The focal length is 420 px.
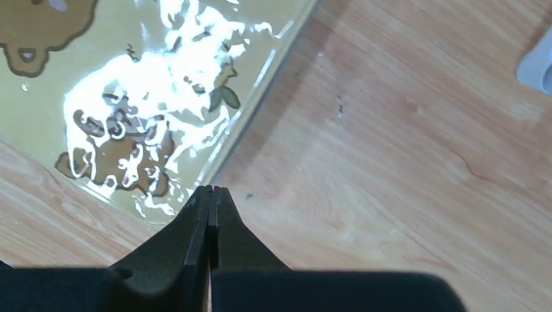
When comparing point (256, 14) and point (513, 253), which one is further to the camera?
point (513, 253)

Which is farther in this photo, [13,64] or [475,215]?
[475,215]

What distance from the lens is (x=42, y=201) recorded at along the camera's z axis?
11.35 inches

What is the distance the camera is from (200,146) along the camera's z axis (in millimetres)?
207

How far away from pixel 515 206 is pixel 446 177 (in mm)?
48

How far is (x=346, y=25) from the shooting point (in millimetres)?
250

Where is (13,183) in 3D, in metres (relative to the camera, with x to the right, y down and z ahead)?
(-0.189, 0.020, 0.284)

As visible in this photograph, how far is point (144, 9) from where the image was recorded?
18.9cm

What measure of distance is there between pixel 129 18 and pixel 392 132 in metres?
0.17

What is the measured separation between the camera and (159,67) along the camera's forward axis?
197 millimetres

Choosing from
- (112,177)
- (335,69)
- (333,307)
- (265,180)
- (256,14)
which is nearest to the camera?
(333,307)

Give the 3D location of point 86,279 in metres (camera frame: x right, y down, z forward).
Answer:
(-0.015, 0.010, 0.032)

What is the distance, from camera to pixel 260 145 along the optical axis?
273mm

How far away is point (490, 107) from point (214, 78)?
6.73 inches

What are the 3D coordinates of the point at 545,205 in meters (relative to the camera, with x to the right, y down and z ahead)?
(0.169, 0.031, 0.285)

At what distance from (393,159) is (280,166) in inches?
2.82

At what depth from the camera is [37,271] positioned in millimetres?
32

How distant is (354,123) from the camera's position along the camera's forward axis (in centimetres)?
26.9

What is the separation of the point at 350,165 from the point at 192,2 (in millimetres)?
146

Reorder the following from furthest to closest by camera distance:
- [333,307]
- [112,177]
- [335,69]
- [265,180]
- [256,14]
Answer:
[265,180]
[335,69]
[112,177]
[256,14]
[333,307]

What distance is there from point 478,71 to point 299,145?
113 mm

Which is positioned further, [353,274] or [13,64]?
[13,64]

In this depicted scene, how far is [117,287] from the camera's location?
3.7 centimetres
